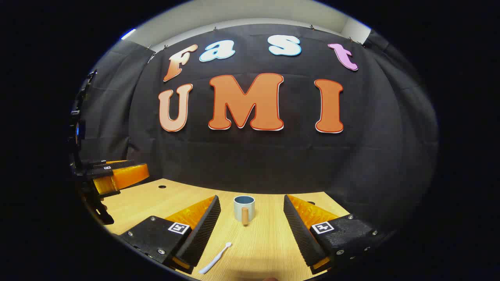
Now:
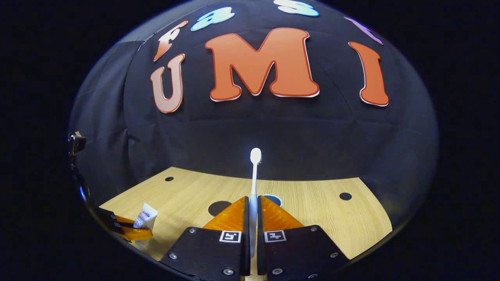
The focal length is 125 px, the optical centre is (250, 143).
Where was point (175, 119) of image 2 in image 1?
[175, 137]
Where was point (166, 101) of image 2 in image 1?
[170, 121]
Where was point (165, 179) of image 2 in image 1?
[159, 186]
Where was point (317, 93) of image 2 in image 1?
[282, 127]
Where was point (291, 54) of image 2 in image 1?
[268, 99]
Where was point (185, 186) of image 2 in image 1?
[175, 194]
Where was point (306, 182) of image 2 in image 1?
[277, 194]
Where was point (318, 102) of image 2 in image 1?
[283, 133]
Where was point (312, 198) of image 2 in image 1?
[280, 204]
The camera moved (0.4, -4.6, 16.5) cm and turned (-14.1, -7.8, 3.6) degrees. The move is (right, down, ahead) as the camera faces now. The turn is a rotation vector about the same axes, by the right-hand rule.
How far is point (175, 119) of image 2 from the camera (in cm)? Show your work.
Same point in image 1: (175, 137)
Lens distortion: too large to triangulate
Depth ≈ 51.4 cm
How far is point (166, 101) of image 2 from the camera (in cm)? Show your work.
Same point in image 1: (170, 121)
Lens distortion: too large to triangulate
Depth ≈ 48.0 cm
